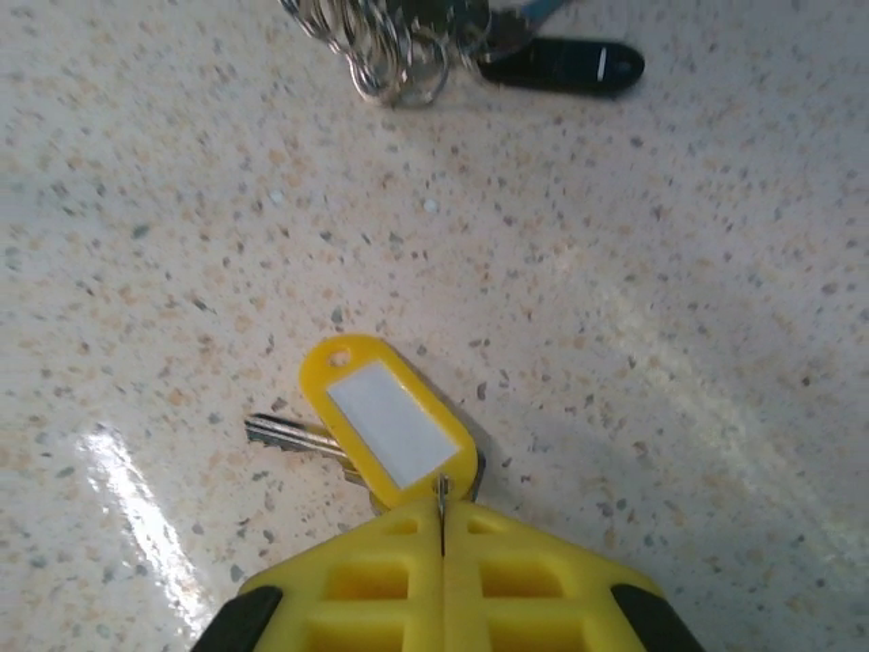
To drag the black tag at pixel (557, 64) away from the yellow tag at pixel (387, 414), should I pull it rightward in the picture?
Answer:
yes
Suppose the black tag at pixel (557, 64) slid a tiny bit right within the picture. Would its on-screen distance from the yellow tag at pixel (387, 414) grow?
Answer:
yes
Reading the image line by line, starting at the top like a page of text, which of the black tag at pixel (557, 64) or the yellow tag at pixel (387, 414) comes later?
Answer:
the yellow tag
